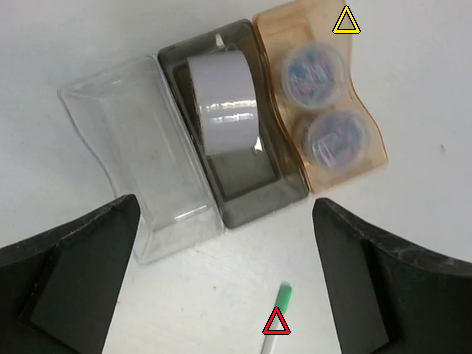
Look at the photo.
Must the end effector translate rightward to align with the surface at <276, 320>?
yes
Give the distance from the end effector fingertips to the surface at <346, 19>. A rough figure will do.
~8 inches
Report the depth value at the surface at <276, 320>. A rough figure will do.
~15 inches
